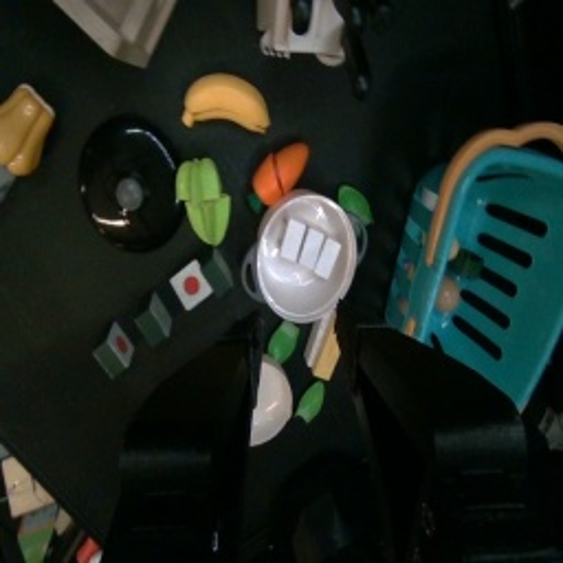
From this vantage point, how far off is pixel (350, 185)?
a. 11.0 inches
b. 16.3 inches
b
